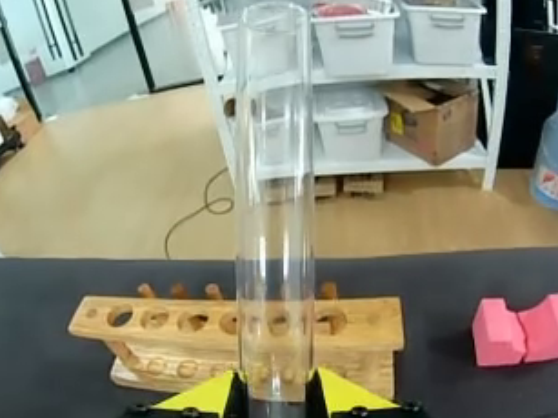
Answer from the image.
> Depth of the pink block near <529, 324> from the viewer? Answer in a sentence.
It's 0.256 meters away.
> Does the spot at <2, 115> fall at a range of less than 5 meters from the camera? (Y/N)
Y.
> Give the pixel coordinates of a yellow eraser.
I can't see the yellow eraser here.
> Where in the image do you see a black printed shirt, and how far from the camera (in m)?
I can't tell, because I don't see any black printed shirt.
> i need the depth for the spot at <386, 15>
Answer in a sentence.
I'd say 1.082 meters.
